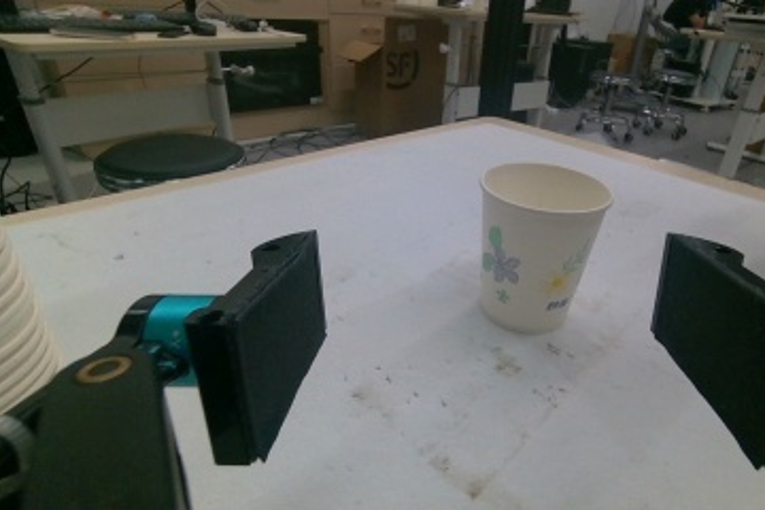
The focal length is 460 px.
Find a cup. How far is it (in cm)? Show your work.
Pixel: (547, 196)
Edges: (546, 164), (546, 330)
Size in the image = 330 − 164 = 166 px
Real size ≈ 9.7 cm
Distance = focal length × real size ÷ size in the image = 460 × 9.7 ÷ 166 = 26.9 cm
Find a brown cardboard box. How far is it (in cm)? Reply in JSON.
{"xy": [400, 66], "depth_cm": 256.0}
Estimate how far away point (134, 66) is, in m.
1.707
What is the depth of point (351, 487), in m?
0.176
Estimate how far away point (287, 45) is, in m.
1.527
